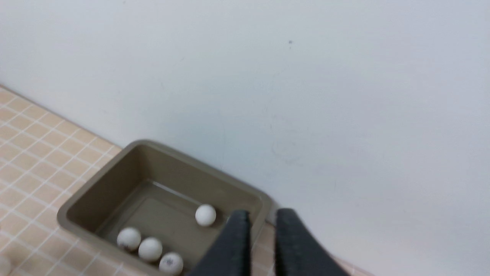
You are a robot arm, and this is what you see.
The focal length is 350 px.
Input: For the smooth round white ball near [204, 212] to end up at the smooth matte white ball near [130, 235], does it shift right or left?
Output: left
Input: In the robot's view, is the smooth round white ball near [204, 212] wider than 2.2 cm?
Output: yes
